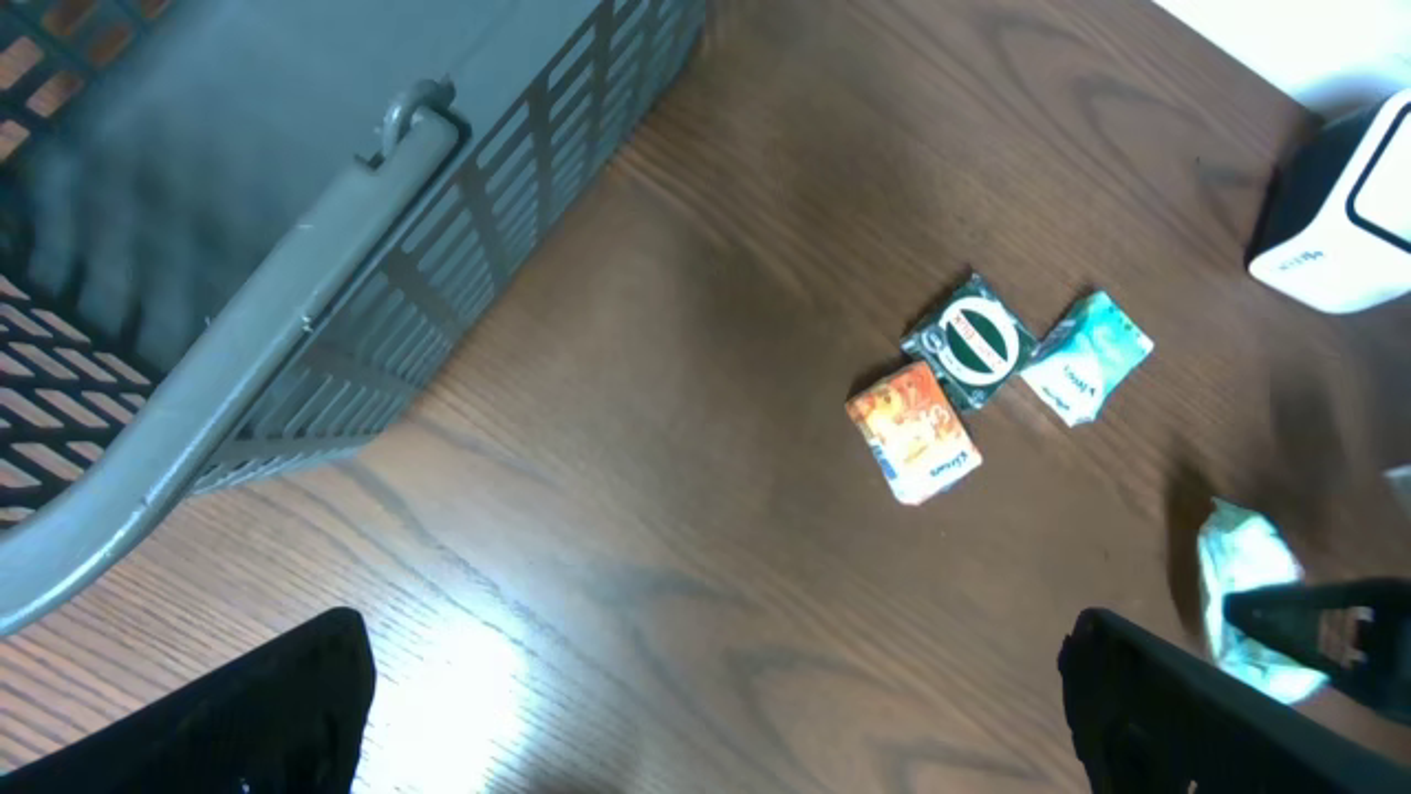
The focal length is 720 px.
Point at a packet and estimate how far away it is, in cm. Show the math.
Pixel: (966, 340)
Edges: (939, 310), (1004, 379)
Size in the image = √((1004 - 939)² + (379 - 310)²) = 95 px
Real size ≈ 6.0 cm
Distance = focal length × real size / size in the image = 720 × 6.0 / 95 = 45.5 cm
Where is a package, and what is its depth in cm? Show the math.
Pixel: (905, 415)
Edges: (882, 380), (945, 488)
Size in the image = √((945 - 882)² + (488 - 380)²) = 125 px
Real size ≈ 7.6 cm
Distance = focal length × real size / size in the image = 720 × 7.6 / 125 = 43.8 cm
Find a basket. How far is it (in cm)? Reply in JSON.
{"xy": [139, 422], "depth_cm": 16.4}
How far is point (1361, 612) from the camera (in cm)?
35.4
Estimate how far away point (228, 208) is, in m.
0.41
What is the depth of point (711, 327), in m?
0.45
